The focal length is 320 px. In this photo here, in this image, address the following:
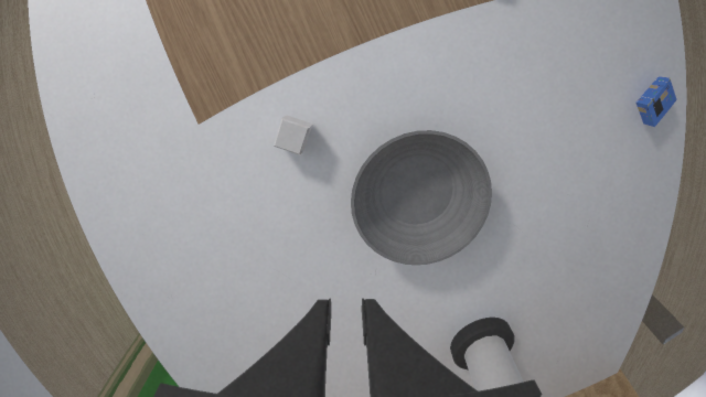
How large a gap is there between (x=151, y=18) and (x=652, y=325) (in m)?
2.321

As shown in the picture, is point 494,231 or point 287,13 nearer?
point 287,13

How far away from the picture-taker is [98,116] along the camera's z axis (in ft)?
0.929

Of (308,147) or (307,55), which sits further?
(308,147)

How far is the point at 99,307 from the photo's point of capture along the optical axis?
149.5 centimetres

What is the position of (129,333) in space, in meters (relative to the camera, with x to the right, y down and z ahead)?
(-1.403, 0.849, 1.560)

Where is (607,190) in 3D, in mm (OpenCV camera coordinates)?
(313, -10, 311)

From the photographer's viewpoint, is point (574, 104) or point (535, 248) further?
point (535, 248)

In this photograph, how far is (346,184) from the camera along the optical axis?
0.313m

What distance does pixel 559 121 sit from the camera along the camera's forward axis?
0.933ft

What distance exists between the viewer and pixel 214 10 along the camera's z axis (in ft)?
0.817

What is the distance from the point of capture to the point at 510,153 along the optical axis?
299 mm

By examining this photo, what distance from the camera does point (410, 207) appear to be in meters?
0.317

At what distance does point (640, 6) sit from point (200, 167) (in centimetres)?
54.5

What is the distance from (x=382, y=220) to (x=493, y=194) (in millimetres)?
121

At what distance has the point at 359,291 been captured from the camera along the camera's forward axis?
14.16 inches

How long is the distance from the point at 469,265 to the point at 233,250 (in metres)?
0.268
